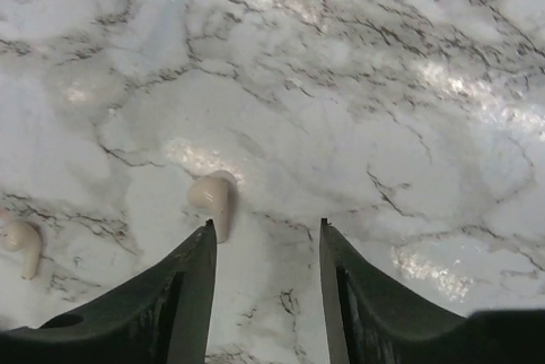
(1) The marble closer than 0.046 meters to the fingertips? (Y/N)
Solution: N.
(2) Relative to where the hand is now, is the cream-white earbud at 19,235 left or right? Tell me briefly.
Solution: Left, that's it.
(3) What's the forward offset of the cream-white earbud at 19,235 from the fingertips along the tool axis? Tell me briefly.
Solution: About 0.036 meters along the axis.
